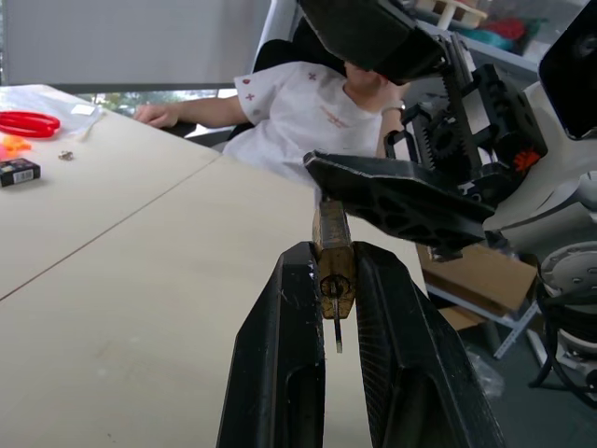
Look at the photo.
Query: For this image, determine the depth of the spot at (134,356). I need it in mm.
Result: 249 millimetres, roughly.
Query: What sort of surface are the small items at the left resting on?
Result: A pale tabletop
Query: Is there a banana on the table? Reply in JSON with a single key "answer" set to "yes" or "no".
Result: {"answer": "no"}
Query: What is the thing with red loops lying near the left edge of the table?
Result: Red-handled scissors or pliers
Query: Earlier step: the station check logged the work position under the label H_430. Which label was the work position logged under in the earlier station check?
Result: H_430
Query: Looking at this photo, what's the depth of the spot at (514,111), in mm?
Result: 126 millimetres.
